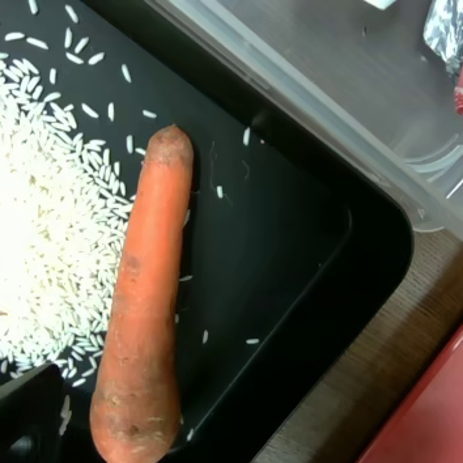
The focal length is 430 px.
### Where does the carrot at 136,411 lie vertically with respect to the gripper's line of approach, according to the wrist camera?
down 67 mm

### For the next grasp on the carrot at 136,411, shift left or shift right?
left

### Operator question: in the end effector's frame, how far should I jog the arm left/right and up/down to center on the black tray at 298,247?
right 11 mm, down 21 mm

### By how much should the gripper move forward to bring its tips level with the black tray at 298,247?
107 mm

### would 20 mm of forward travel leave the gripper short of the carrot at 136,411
yes

